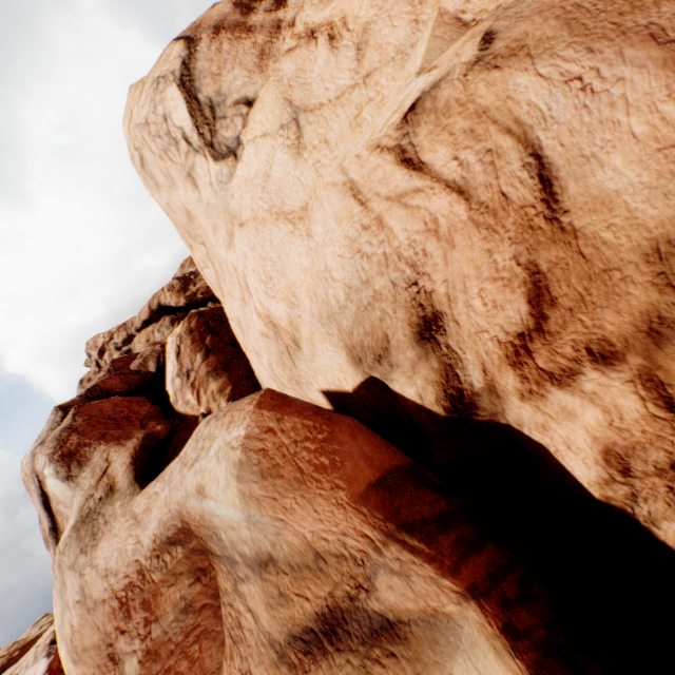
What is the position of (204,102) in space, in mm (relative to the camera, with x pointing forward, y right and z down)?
(7410, -2929, -5152)

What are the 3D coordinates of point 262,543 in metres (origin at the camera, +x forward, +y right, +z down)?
(3.64, -0.81, 2.22)

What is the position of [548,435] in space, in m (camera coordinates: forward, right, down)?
(3.24, 2.03, 0.94)

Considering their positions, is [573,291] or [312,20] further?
[312,20]

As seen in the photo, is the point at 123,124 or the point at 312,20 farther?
the point at 123,124

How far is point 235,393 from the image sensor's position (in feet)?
26.5

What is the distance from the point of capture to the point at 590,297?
286 centimetres

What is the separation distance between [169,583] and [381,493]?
3.37 meters

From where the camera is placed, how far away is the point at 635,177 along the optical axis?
2729 mm

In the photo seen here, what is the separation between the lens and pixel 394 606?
314cm

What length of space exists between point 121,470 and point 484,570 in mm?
6337

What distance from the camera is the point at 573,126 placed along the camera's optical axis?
2.87m

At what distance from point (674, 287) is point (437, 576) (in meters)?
3.09

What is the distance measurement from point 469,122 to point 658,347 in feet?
8.52

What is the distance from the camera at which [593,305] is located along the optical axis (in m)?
2.84

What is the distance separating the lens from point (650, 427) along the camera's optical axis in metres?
2.74

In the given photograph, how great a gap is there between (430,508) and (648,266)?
9.26 ft

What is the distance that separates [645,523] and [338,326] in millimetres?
3653

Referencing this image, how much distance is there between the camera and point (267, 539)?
3.60 meters

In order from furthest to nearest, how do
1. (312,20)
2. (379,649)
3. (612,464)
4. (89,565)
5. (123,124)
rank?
(123,124) → (312,20) → (89,565) → (379,649) → (612,464)

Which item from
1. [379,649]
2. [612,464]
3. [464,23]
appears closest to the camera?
[612,464]

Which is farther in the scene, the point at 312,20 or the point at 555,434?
the point at 312,20

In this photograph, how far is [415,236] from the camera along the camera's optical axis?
367 centimetres
